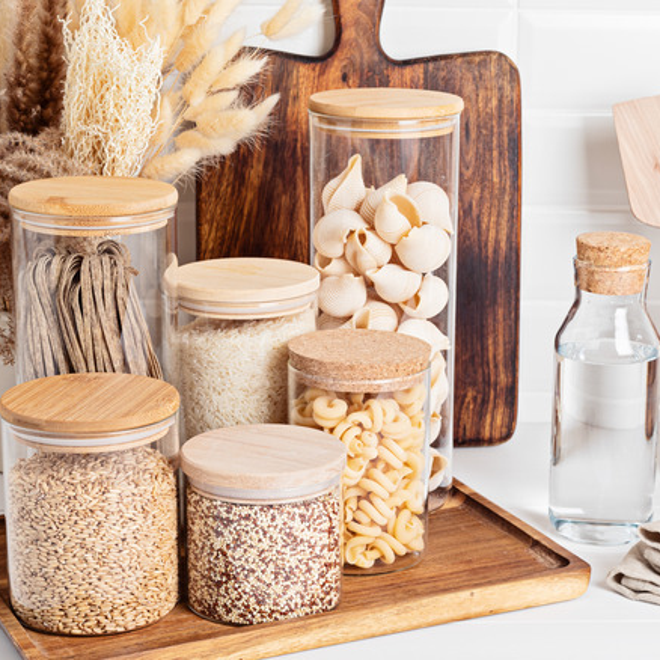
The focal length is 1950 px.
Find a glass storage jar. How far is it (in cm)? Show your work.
Position in the image: (391, 223)
Opposite edges: (369, 88), (436, 504)
Apparent size = √((436 - 369)² + (504 - 88)²) = 421 px
Actual size ≈ 28.0 cm
Depth = focal length · actual size / apparent size = 1950 · 28.0 / 421 = 129.7 cm
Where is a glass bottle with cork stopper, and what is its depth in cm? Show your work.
Position in the image: (606, 395)
Opposite edges: (597, 543), (612, 232)
Apparent size = √((612 - 597)² + (543 - 232)²) = 311 px
Actual size ≈ 20.5 cm
Depth = focal length · actual size / apparent size = 1950 · 20.5 / 311 = 128.5 cm
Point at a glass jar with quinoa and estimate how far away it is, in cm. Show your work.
Position in the image: (91, 501)
Opposite edges: (88, 374), (94, 633)
Apparent size = √((94 - 88)² + (633 - 374)²) = 259 px
Actual size ≈ 15.0 cm
Depth = focal length · actual size / apparent size = 1950 · 15.0 / 259 = 112.9 cm
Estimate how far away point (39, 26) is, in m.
1.237
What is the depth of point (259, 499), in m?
1.130
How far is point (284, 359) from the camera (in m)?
1.240
